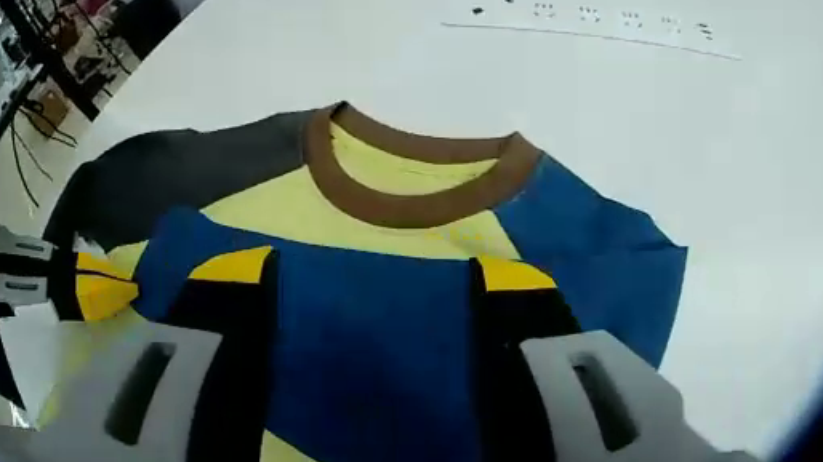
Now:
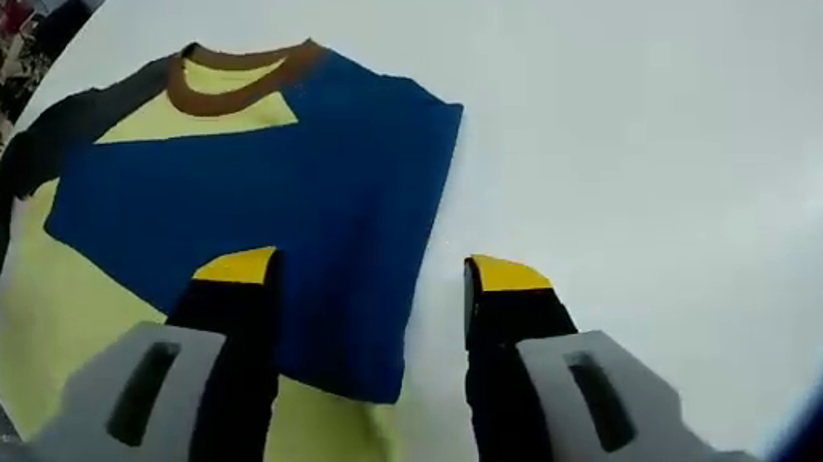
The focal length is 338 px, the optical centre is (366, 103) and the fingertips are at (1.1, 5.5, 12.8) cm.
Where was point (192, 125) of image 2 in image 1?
[356, 233]
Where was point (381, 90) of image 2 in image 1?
[617, 224]
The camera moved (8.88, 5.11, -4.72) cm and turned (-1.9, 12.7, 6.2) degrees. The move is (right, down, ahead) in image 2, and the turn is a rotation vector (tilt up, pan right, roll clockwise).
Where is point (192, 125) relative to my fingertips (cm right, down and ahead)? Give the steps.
Match in image 1: (356, 233)
Lens distortion: too large to triangulate
Depth ≈ 21.4 cm
Right of the camera ≈ -12.2 cm
Down from the camera ≈ 1.5 cm
From the fingertips = (right, down, depth) − fingertips = (-12.2, 1.5, 21.4) − (1.1, 5.5, 12.8) = (-13.3, -4.0, 8.6) cm
Between the fingers? no
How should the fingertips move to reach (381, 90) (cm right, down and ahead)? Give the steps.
Match in image 1: (617, 224)
Lens distortion: too large to triangulate
Depth ≈ 20.0 cm
Right of the camera = (x − centre x) × depth / focal length = (381 − 366) × 20.0 / 338 = 0.9 cm
Down from the camera = (y − centre y) × depth / focal length = (90 − 103) × 20.0 / 338 = -0.8 cm
From the fingertips = (right, down, depth) − fingertips = (0.9, -0.8, 20.0) − (1.1, 5.5, 12.8) = (-0.2, -6.3, 7.2) cm
Between the fingers? no
